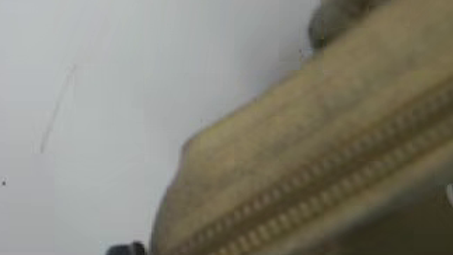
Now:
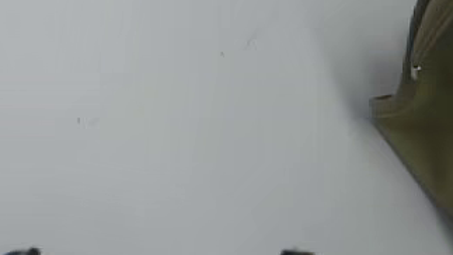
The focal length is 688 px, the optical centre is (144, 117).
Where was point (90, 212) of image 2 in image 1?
out of view
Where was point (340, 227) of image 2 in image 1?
out of view
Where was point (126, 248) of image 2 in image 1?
out of view
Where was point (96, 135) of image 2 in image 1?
out of view
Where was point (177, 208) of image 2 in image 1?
out of view
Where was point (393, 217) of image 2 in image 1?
out of view
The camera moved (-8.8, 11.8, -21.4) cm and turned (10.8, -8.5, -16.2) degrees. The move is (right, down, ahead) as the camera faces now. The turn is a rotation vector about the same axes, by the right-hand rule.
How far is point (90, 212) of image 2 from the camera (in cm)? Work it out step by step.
Same point in image 1: out of view, so can't triangulate
Estimated depth: about 42.7 cm
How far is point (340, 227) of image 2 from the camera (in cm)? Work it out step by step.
Same point in image 1: out of view, so can't triangulate
Estimated depth: about 42.0 cm
